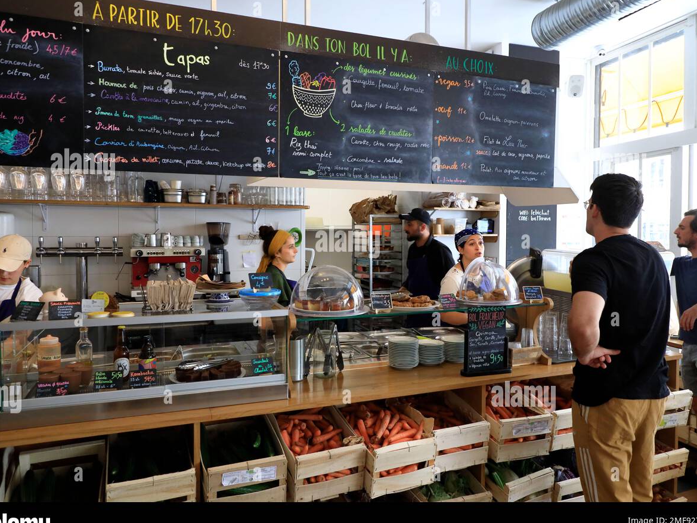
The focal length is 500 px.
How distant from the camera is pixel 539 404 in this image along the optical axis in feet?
9.21

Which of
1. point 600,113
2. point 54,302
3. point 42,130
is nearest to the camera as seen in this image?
point 54,302

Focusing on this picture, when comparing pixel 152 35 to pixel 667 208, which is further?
pixel 667 208

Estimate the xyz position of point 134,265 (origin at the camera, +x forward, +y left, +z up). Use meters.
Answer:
(5.44, 2.32, -0.05)

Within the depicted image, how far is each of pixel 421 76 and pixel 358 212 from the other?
4.46 metres

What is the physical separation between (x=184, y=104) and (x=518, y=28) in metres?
4.86

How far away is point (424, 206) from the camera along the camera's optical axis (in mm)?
7126

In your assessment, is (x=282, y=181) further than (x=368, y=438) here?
Yes

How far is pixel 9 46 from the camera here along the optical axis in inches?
90.5

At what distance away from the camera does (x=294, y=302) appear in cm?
248

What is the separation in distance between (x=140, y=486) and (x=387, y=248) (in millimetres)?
6053

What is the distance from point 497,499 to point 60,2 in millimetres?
3256

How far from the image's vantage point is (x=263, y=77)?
277 cm

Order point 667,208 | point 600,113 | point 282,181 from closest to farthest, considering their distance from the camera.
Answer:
point 282,181 < point 667,208 < point 600,113

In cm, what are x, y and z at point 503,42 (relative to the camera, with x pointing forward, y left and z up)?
(639, -195, 276)

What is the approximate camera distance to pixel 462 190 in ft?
10.9

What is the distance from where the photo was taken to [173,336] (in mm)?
2430

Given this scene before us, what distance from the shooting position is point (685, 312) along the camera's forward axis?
12.4ft

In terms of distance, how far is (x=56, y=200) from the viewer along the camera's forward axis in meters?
5.14

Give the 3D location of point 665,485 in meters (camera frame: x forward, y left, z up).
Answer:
(3.18, -2.01, -1.42)

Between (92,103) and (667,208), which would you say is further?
(667,208)

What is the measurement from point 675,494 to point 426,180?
2.49 m

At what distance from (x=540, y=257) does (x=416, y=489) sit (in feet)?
6.27
